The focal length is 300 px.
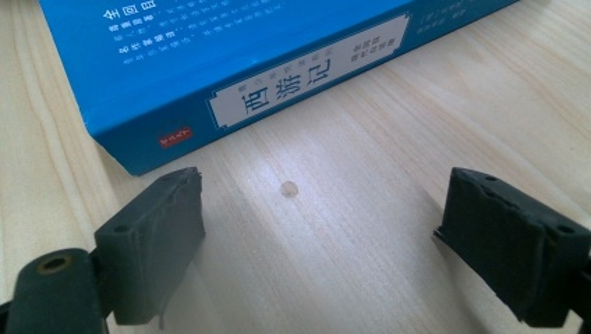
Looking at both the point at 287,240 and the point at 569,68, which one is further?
the point at 569,68

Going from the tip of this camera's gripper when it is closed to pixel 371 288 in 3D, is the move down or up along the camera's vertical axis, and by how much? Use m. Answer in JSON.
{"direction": "down", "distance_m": 0.031}

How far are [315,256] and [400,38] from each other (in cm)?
9.8

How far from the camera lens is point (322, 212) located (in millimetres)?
105

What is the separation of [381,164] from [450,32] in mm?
87

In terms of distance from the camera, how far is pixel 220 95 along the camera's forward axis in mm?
101

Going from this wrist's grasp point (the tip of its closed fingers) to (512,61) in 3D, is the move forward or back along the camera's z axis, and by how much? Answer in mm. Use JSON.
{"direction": "forward", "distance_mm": 26}

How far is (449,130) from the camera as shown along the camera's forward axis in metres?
0.12

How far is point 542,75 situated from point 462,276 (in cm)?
10.3

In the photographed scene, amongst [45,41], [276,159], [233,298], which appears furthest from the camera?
[45,41]

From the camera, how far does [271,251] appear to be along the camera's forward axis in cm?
9.9

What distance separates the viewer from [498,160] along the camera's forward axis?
0.373 ft

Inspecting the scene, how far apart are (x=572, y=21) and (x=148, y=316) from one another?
216mm

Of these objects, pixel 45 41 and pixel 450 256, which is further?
pixel 45 41

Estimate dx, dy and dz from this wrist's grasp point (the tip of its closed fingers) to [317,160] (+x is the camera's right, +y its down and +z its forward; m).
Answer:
(0.000, -0.009, 0.003)

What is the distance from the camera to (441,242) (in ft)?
0.33

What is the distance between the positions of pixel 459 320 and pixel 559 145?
0.267 ft

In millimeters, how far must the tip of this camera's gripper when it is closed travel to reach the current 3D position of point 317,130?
23

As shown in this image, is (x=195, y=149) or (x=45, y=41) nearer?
(x=195, y=149)

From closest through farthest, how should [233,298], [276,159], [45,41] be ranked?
[233,298] → [276,159] → [45,41]

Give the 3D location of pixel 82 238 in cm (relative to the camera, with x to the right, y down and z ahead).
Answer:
(-7.2, 2.5, 10.3)

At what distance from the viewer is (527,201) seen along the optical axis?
6.7 cm

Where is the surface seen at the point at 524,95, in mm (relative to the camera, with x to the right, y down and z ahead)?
(98, -31, 129)

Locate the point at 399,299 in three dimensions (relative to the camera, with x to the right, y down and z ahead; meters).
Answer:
(0.032, 0.040, 0.091)

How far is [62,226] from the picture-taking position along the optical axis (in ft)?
0.34

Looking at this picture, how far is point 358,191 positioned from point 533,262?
0.06 m

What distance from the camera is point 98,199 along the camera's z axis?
0.11m
